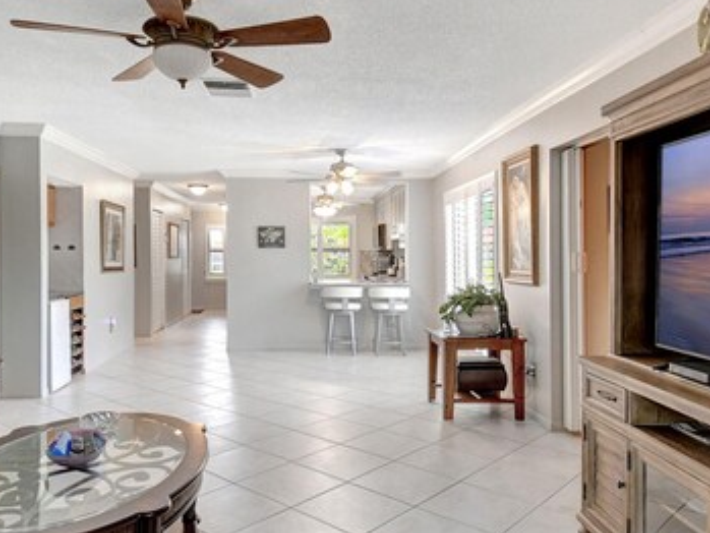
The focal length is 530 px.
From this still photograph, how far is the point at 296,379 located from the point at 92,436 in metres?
3.59

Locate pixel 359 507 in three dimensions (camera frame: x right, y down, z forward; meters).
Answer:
(0.01, 1.23, 2.68)

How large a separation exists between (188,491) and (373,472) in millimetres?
1499

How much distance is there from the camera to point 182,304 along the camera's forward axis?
10.7 m

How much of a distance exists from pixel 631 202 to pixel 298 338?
556 centimetres

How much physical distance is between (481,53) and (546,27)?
1.39ft

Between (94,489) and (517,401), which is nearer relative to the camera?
(94,489)

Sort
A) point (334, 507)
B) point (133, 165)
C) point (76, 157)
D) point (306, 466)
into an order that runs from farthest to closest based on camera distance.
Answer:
point (133, 165), point (76, 157), point (306, 466), point (334, 507)

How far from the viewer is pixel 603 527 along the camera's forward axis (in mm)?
2227

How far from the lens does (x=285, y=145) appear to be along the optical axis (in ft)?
17.9

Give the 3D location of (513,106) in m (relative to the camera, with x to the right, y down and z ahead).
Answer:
(1.24, -1.25, 4.23)

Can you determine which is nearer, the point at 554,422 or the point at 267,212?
the point at 554,422

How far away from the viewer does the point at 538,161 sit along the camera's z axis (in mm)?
4128

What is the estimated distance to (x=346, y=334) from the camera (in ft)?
24.9

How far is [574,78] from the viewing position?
3.47 m

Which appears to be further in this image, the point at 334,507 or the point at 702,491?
the point at 334,507

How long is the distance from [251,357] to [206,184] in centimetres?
295

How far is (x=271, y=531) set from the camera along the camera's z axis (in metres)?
2.42

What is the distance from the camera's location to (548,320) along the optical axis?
3994 mm

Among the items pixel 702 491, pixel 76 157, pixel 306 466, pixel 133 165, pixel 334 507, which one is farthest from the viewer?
pixel 133 165

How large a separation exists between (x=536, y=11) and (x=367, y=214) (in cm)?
820

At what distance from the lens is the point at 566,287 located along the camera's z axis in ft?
12.9

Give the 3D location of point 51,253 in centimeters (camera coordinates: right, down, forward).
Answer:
(-341, -15, 576)
